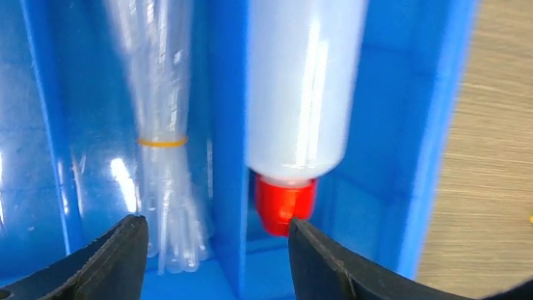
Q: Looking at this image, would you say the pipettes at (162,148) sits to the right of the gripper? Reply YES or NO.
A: NO.
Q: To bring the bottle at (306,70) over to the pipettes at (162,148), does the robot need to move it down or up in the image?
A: Down.
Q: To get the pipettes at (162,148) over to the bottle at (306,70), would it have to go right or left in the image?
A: Right.
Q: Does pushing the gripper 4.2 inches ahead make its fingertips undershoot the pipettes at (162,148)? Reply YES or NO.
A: NO.
